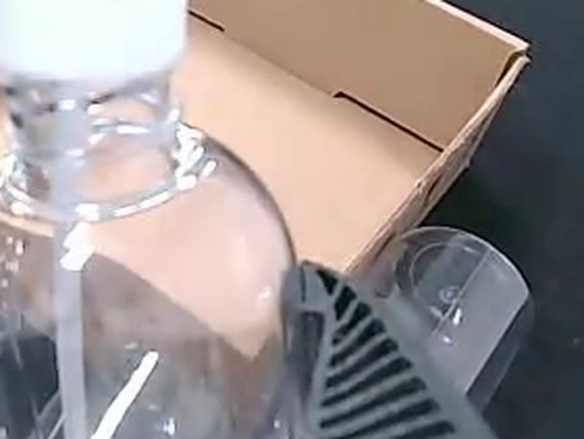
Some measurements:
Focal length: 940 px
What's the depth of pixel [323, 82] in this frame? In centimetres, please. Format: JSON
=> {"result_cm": 34.0}
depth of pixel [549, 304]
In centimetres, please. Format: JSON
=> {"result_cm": 30.0}
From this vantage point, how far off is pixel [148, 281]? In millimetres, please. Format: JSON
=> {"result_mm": 98}
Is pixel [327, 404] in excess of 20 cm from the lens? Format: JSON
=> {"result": false}
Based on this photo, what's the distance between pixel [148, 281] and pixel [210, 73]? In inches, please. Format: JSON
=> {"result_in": 9.5}
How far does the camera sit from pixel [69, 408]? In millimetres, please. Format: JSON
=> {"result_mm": 101}
